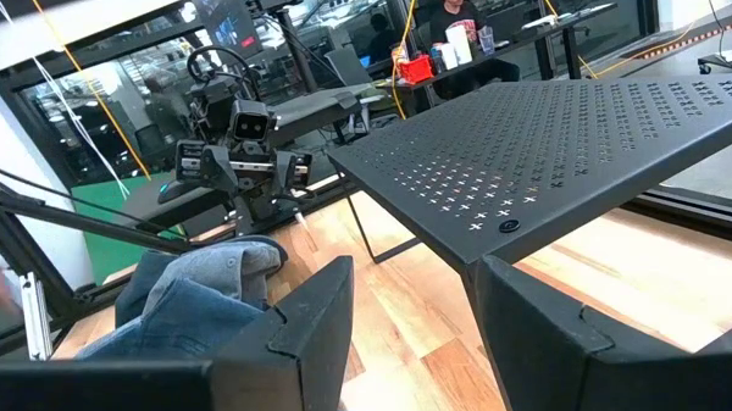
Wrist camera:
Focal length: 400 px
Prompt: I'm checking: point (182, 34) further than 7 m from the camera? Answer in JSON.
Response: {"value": false}

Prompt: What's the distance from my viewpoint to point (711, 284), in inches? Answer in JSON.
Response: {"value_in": 12}

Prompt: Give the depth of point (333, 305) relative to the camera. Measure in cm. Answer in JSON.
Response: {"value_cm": 8}

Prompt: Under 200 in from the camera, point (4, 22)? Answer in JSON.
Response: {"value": true}

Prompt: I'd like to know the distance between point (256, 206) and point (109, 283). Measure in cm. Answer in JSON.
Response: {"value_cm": 32}

